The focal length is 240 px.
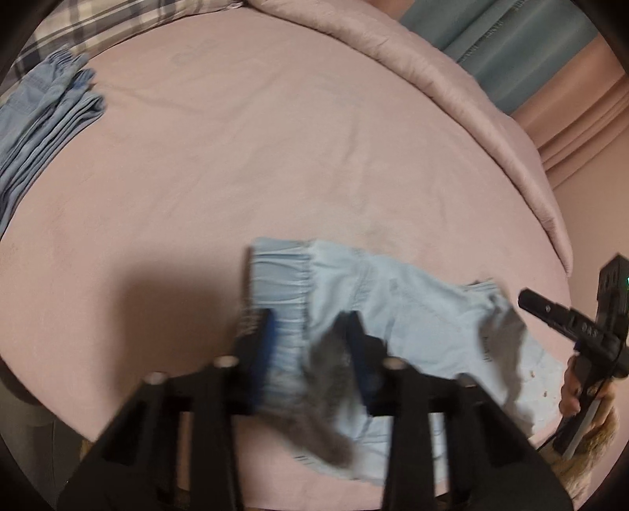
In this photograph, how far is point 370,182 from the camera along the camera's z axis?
0.753 feet

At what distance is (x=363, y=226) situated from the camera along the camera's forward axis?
0.668ft

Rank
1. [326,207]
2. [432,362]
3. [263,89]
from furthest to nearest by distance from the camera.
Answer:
[263,89], [326,207], [432,362]

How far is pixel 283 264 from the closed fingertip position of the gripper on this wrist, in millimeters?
35

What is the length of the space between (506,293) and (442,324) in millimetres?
222

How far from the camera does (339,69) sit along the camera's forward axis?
1.042 ft

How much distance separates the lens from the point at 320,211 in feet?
0.63

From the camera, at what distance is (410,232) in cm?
22.6

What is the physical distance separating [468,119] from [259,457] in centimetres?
70.7

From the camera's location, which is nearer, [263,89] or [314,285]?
[314,285]

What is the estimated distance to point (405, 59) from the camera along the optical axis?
39.0 centimetres

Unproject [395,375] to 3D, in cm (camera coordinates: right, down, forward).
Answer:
(2.7, 3.9, 7.0)

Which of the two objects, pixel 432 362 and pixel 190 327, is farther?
pixel 432 362

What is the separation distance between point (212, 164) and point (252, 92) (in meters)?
0.12

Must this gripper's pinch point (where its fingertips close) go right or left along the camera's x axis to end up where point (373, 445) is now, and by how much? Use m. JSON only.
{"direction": "right", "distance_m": 0.037}

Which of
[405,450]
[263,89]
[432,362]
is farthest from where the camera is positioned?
[263,89]

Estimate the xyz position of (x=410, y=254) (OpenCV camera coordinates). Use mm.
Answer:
(90, -4, 215)

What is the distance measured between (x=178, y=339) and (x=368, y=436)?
5.00 inches

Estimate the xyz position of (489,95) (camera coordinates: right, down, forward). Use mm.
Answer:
(910, -847, 781)

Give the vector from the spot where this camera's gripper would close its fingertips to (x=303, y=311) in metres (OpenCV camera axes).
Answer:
(-0.006, -0.006, -0.005)

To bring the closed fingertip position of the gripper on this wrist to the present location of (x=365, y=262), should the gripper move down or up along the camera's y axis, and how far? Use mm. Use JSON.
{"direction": "up", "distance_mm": 32}

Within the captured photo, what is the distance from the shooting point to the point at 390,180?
244mm

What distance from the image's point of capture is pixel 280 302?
4.94 inches

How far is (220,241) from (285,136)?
0.403 ft

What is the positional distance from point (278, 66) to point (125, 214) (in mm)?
282

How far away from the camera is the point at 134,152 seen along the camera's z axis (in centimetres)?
14.0

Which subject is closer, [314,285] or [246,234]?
[314,285]
